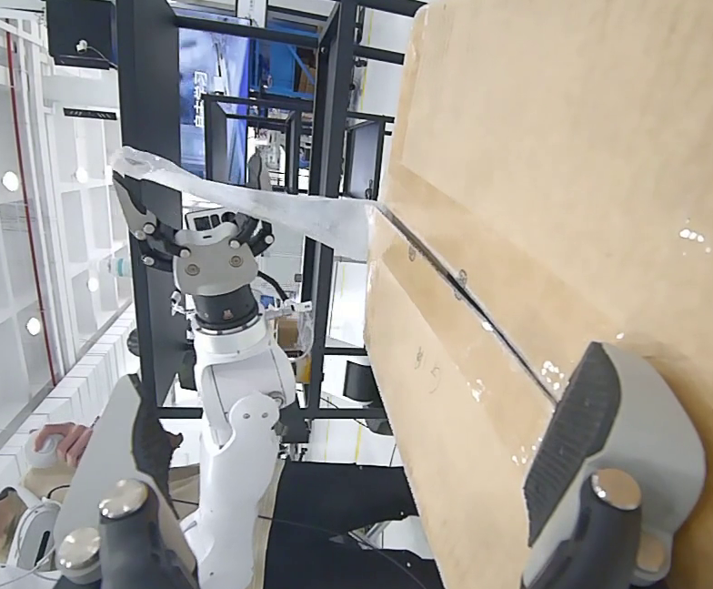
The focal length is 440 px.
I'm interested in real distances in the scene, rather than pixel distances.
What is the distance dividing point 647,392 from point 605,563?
0.04 m

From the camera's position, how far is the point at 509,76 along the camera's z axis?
167 millimetres

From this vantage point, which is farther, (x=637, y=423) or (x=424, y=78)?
(x=424, y=78)

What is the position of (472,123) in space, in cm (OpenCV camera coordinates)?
(5.0, -7.3, 19.3)

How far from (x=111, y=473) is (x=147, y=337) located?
81.9 cm

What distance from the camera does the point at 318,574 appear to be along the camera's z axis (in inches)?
33.24

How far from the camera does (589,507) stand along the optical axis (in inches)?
2.67

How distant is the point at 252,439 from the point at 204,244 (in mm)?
201

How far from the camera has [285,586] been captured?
831 millimetres

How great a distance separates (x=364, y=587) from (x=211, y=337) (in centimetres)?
71.9

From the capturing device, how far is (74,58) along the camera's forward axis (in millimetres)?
3620

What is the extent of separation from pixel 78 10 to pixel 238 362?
4.29 meters

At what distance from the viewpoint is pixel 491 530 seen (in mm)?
149

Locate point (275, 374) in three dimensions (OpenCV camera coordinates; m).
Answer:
(-0.085, 0.087, 0.456)

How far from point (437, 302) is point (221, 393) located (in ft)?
0.98

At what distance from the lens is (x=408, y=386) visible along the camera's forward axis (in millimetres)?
272

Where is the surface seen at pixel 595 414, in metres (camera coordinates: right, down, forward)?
(0.047, 0.024, 0.083)

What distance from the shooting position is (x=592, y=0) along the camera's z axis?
0.419 feet

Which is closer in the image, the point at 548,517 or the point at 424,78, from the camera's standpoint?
the point at 548,517

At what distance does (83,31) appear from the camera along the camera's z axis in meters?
3.55
